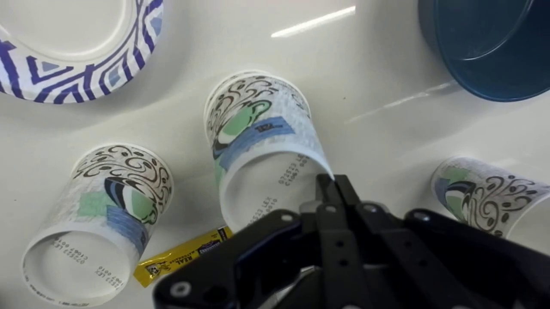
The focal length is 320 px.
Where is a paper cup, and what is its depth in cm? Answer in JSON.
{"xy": [87, 247], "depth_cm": 19.6}
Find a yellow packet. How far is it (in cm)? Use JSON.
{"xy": [165, 263], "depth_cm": 32.6}
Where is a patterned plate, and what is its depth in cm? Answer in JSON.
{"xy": [43, 78], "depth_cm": 22.8}
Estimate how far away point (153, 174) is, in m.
0.270
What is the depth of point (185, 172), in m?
0.303
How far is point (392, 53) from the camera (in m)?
0.301
